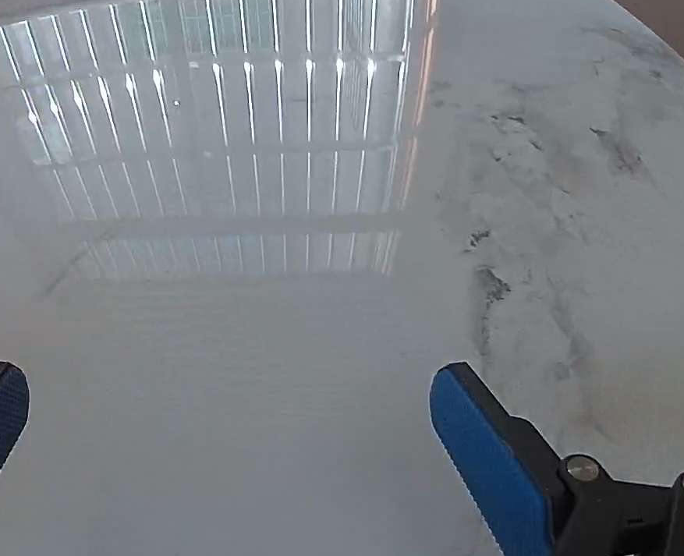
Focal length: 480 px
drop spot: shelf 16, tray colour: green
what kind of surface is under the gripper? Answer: it's a glossy white tabletop with grey marble-like veining.
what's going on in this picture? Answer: a gripper with blue-padded fingers is held over an empty, shiny white surface with grey marbling and a reflection of a barred window.
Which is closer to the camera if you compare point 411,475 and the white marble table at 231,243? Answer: point 411,475
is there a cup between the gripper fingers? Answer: no, there's no cup
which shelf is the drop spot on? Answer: the drop spot is shelf 16.
